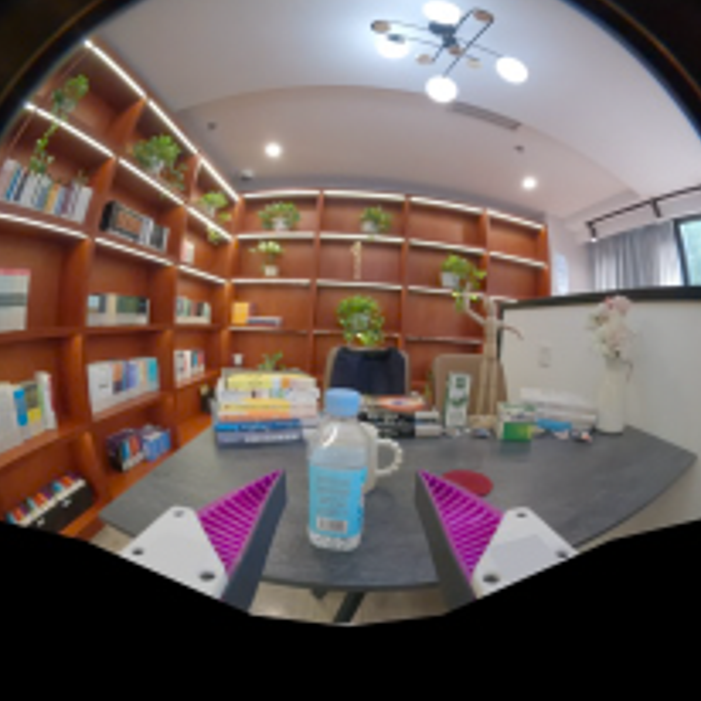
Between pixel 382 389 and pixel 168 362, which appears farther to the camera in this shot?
pixel 168 362

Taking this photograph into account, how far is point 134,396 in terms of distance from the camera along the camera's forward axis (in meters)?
1.426

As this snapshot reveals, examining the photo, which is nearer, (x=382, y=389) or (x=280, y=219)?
(x=382, y=389)

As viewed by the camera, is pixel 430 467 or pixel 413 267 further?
pixel 413 267

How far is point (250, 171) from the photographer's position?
2280 mm

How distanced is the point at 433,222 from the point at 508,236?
2.765 feet

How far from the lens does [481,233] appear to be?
8.379 ft

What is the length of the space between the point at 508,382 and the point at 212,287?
2688mm

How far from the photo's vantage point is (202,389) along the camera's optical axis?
2.603m

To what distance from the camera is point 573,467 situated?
40.7 cm

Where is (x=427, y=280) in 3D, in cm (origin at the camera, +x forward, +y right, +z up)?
(268.1, 71.8, 65.7)

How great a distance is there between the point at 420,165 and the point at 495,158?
2.156 feet

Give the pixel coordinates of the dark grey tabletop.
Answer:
(580, 488)

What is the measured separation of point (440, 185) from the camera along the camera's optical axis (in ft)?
7.922

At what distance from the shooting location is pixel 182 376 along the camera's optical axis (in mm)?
2052

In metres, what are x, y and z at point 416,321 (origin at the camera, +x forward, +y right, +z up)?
(2.716, 0.617, 0.271)

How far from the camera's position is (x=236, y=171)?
88.57 inches

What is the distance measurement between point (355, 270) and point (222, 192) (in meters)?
1.508
